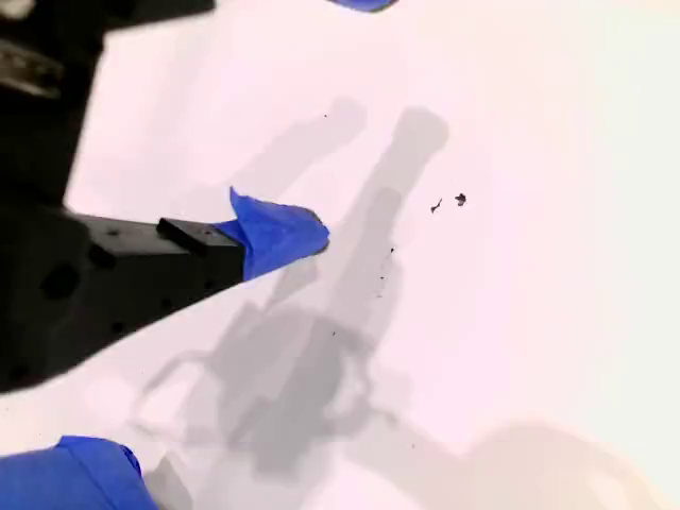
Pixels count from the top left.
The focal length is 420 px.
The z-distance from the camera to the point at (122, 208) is 191 millimeters.
